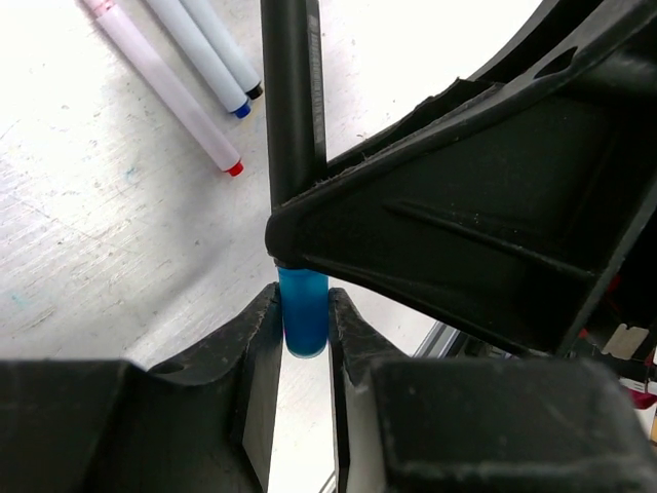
Operator: Which would the camera see as farther away: the spot at x=128, y=43 or the spot at x=606, y=245? Return JSON.
Robot: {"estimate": "spot at x=128, y=43"}
Operator: which is nearer, the spot at x=170, y=91 or the spot at x=643, y=222
Return JSON.
Robot: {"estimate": "spot at x=643, y=222"}
Operator: If I'm looking through this camera, how far away is the spot at x=395, y=184 in centimetres? A rough figure will do. Return JSON.
Robot: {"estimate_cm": 10}
